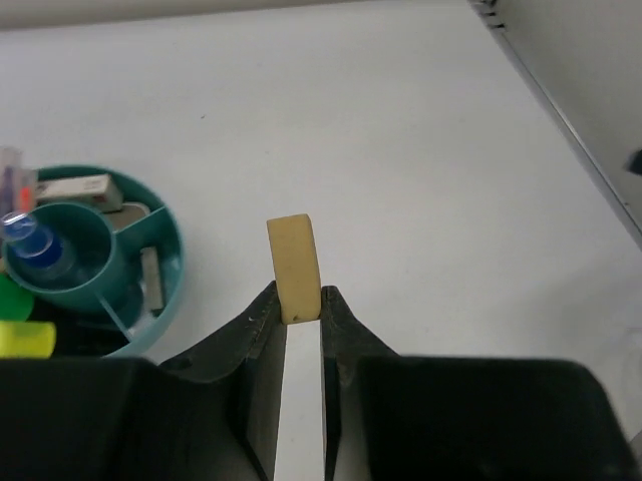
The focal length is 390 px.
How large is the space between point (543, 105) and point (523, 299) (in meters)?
0.360

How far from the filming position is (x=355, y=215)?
45.9 centimetres

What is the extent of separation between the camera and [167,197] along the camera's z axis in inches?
15.81

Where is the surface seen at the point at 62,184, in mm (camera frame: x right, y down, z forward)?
(-190, -46, 289)

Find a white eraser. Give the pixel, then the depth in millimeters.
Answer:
(75, 186), 289 millimeters

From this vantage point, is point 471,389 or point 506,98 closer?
point 471,389

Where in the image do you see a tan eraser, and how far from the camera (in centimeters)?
(293, 265), 12.5 centimeters

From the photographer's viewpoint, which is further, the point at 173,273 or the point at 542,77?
the point at 542,77

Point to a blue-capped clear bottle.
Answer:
(32, 244)

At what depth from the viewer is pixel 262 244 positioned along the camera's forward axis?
41.4 centimetres

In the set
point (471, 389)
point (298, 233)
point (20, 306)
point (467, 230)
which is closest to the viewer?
point (471, 389)

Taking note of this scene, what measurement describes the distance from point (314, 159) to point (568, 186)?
1.316 ft

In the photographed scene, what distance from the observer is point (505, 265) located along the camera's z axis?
1.629ft

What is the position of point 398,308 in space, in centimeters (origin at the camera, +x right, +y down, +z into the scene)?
(9.0, 6.7, 43.2)

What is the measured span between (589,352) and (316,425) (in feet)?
1.194

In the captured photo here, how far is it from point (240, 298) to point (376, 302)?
0.146m

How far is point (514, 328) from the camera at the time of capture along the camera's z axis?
0.466m

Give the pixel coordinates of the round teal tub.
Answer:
(169,286)

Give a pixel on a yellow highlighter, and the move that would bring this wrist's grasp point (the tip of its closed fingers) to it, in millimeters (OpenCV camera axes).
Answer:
(25, 340), offset (-167, 38, 80)

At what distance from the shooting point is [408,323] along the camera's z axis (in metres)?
0.429

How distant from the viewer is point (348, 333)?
0.309ft

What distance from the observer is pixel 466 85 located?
0.605m
